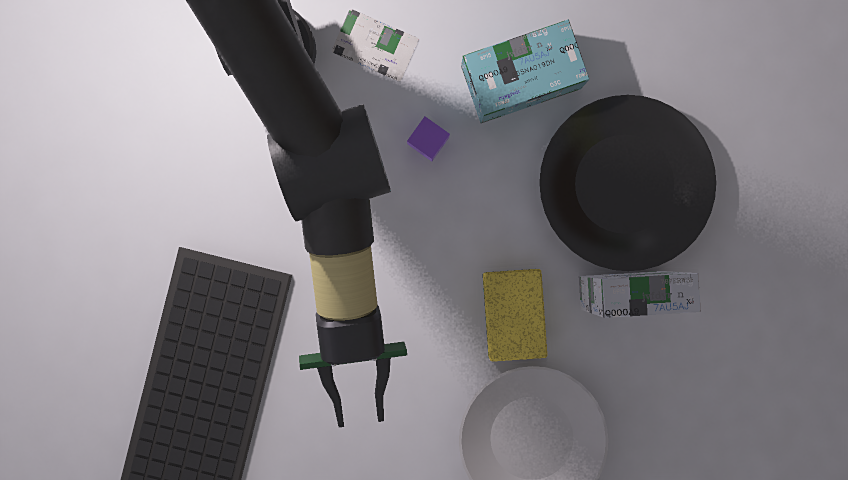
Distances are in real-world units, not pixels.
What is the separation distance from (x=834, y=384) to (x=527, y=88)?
0.482m

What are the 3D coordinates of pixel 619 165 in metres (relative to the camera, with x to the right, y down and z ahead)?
(0.220, -0.084, 1.249)

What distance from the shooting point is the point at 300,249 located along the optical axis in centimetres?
125.4

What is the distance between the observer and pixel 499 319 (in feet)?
3.998

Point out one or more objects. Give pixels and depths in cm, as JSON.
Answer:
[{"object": "cube", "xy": [428, 138], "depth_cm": 122.1}, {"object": "plate", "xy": [627, 182], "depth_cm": 124.9}]

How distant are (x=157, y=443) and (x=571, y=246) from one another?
1.674 feet

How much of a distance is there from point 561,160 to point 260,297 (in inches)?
14.54

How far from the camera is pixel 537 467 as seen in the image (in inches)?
49.00

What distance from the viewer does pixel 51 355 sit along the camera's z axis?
125.4 cm

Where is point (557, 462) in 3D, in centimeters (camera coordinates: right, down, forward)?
(15.0, 24.9, 124.4)

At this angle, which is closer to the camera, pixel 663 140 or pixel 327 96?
pixel 327 96

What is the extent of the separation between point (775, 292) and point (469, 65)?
1.410ft

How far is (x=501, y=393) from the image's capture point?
1.238 m

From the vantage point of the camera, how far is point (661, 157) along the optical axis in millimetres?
1249

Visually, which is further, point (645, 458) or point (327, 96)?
point (645, 458)

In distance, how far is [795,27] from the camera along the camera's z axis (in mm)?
1254

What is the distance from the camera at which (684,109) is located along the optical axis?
1.254 meters
